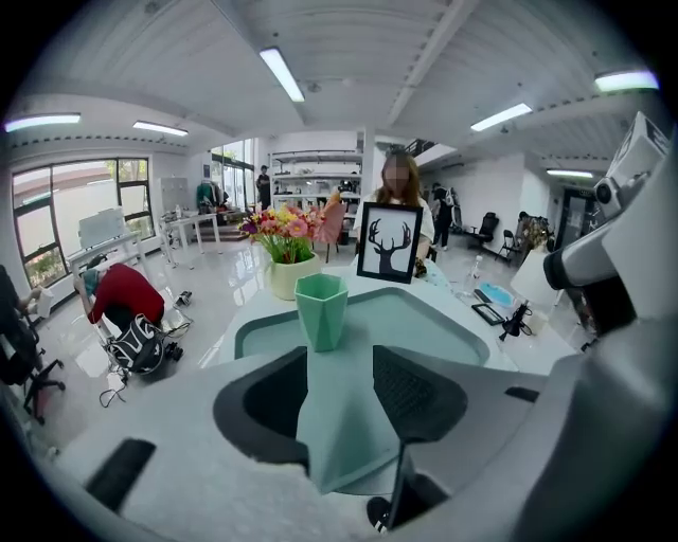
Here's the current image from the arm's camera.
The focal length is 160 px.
- I want to know how far the cup located at 320,310 is from the camera. (in m)
- Roughly 0.17 metres
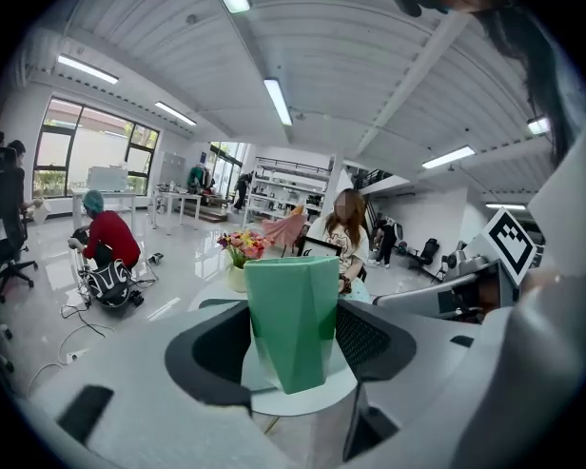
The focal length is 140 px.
- I want to know how far point 366,111 is from the camera. (in m)
- Roughly 1.85 metres
